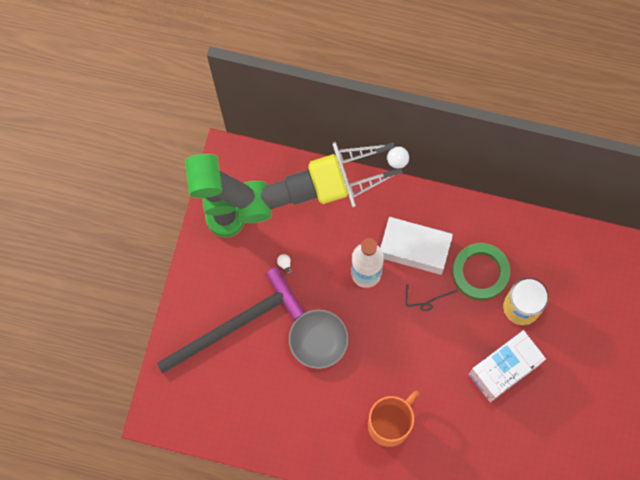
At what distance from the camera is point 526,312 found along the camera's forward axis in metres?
2.467

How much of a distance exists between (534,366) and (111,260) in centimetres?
126.9

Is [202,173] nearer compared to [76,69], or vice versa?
[202,173]

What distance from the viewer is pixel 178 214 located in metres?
3.327

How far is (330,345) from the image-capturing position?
256.4cm

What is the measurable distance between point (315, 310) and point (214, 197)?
1.088ft

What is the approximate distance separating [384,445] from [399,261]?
1.203 ft

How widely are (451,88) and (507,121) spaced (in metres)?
0.940

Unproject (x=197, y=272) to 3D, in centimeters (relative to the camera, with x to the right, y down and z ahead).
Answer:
(-24.7, 6.6, 260.7)

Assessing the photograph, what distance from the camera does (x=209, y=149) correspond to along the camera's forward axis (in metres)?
2.670

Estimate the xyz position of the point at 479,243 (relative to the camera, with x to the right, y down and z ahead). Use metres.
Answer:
(0.319, 0.007, 2.589)

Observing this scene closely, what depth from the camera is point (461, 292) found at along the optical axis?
258.8cm

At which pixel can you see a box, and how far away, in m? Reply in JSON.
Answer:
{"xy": [415, 245], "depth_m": 2.559}

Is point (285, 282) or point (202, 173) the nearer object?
point (202, 173)

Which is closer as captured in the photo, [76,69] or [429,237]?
[429,237]

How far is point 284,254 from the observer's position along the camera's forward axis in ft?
8.517

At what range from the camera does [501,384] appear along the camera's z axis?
8.082 feet

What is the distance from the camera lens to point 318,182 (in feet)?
7.804
